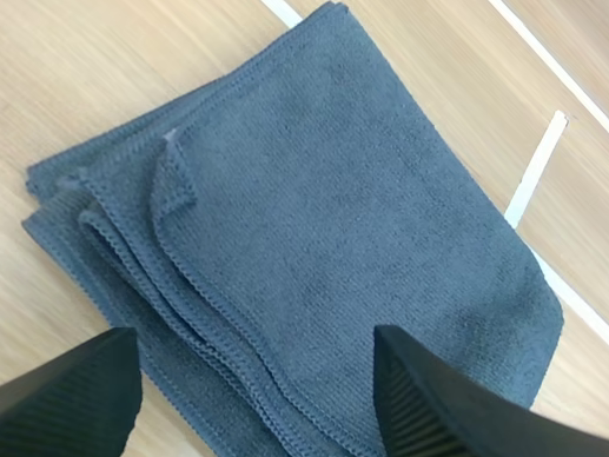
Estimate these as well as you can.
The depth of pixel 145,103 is 8 inches.
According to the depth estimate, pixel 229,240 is 7 inches from the camera.
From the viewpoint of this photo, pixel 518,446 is 2 inches away.
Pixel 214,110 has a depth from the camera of 8 inches.
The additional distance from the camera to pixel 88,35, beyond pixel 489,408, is 5 inches.
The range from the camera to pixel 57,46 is 8 inches.
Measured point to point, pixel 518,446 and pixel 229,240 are 6 inches apart.
